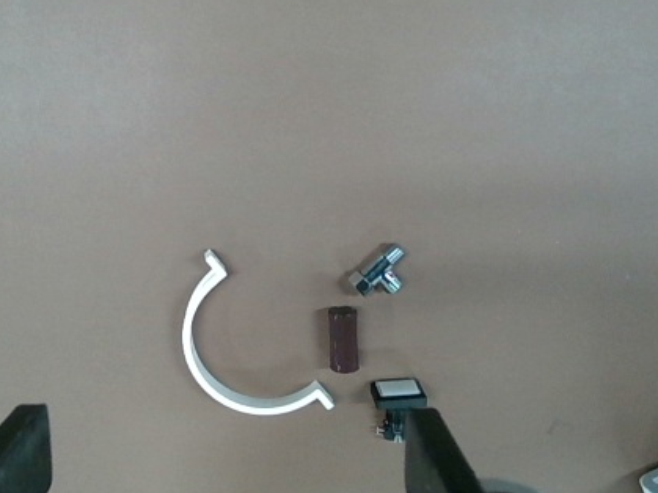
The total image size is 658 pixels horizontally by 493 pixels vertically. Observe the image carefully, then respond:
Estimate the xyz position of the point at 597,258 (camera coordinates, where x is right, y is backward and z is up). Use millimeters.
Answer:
(275, -658, -11)

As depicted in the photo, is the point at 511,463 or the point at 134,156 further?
the point at 511,463

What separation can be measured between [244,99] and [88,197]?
0.178 m

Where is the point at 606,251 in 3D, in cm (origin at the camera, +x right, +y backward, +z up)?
(28.4, -65.8, -0.4)

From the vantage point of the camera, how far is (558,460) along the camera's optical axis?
2.280 ft

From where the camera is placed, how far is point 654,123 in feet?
2.099

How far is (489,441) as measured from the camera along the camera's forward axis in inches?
26.72

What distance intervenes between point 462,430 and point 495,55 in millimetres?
388

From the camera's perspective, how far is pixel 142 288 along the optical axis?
594 mm

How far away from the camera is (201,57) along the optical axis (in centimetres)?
56.1

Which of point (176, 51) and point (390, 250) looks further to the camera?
point (390, 250)

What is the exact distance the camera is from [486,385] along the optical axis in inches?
26.22

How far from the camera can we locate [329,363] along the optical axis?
636 mm

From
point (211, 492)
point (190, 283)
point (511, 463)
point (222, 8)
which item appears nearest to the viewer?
point (222, 8)

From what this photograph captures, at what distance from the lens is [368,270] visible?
1.999 feet

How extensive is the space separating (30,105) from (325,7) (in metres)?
0.297

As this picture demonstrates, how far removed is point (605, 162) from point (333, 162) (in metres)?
0.277

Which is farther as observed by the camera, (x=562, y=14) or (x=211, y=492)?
(x=211, y=492)

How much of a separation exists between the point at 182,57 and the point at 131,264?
20.8cm

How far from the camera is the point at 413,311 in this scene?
0.639m

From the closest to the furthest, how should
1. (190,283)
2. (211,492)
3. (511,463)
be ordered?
(190,283) → (211,492) → (511,463)

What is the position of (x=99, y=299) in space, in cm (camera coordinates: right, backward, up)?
(-22.8, -59.0, -5.3)

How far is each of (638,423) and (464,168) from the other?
34.2cm
